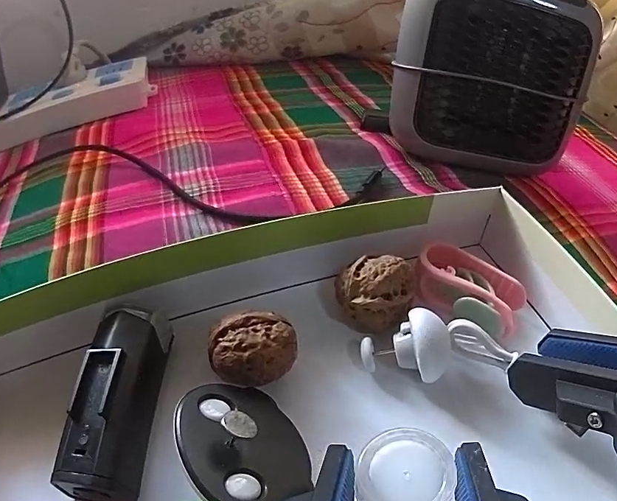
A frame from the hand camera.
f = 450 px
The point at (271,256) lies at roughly 17 cm from the camera.
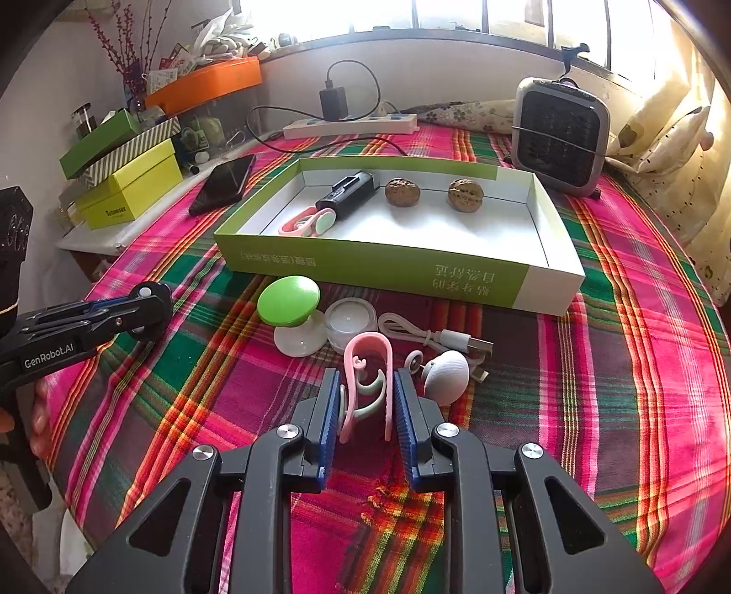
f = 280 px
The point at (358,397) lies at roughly 12 cm from the camera.
